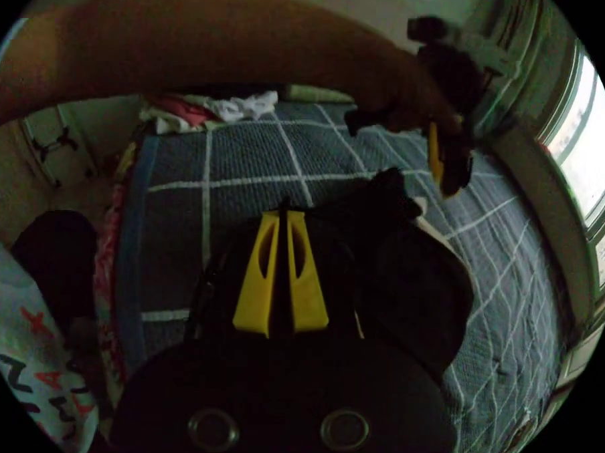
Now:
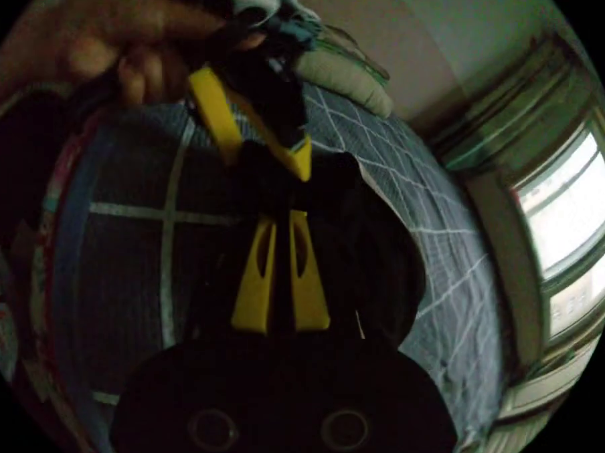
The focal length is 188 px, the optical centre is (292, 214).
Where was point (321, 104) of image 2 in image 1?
[328, 124]
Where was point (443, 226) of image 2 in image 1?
[481, 211]
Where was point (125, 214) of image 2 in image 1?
[177, 318]
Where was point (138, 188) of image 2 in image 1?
[180, 292]
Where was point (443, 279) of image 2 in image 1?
[490, 275]
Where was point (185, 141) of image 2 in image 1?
[206, 229]
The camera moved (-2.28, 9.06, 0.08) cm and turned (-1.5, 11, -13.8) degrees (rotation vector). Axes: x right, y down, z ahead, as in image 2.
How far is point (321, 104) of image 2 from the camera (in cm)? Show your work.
In image 1: (328, 124)
Lens distortion: too large to triangulate
Estimated depth ~ 58.0 cm
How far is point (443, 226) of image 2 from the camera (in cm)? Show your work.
In image 1: (481, 211)
Lens distortion: too large to triangulate
Estimated depth ~ 66.2 cm
